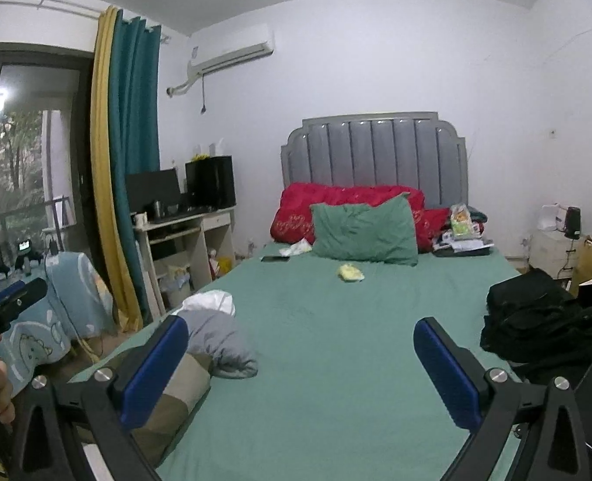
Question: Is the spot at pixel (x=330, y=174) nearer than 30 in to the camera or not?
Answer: No

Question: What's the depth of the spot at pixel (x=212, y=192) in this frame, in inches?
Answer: 85.4 in

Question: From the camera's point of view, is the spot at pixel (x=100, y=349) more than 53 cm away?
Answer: Yes

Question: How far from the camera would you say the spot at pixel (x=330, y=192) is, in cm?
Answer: 186.8 cm

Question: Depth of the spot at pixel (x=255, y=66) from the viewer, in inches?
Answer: 81.8 in

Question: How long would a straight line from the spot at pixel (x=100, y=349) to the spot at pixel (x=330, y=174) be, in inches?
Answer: 79.8 in

